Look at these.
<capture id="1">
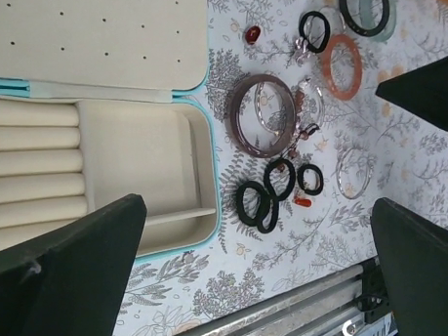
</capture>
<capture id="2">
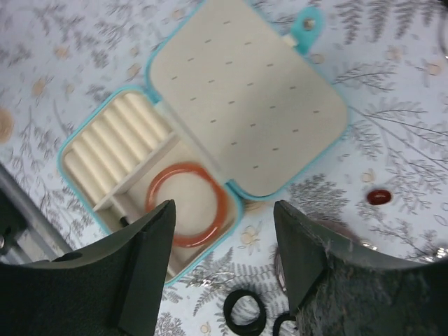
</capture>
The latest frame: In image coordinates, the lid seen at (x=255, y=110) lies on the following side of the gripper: right.
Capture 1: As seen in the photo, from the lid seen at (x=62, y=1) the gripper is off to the right.
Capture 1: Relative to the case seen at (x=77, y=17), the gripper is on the right.
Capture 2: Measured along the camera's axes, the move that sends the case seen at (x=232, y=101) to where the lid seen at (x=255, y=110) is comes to 1.8 cm right, 0.8 cm down and 0.4 cm back.
